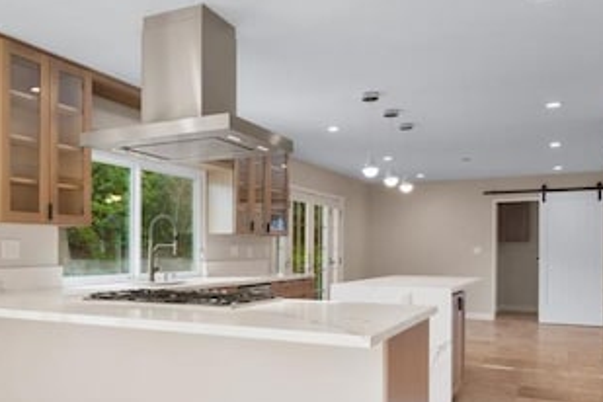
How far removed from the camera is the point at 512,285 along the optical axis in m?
10.7

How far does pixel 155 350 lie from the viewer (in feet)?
8.25

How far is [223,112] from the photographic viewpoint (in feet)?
9.48

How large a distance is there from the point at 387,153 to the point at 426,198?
332 centimetres

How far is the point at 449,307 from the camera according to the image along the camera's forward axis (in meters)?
4.19

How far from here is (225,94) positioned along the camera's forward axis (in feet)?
9.62

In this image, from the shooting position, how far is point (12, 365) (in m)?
2.93

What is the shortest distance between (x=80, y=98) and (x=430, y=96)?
2.53 m

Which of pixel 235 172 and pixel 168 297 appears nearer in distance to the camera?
pixel 168 297

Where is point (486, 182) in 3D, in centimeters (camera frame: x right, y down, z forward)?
(307, -27, 979)

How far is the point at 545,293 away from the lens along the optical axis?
9037mm

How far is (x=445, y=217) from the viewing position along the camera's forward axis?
9997mm

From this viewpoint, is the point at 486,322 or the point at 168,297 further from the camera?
the point at 486,322

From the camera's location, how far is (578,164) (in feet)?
26.9

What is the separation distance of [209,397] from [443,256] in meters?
8.10

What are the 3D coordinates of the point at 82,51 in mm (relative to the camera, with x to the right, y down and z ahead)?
(-1298, -872, 3409)

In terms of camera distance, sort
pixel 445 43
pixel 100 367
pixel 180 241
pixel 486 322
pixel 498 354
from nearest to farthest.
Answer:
pixel 100 367 → pixel 445 43 → pixel 180 241 → pixel 498 354 → pixel 486 322

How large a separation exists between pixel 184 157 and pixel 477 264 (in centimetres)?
743

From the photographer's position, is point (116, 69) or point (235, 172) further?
point (235, 172)

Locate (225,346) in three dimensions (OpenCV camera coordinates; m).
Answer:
(-0.32, 0.62, 2.35)

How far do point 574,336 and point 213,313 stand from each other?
6.76m

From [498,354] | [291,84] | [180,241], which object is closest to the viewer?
[291,84]

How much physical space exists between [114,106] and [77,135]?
0.71 metres
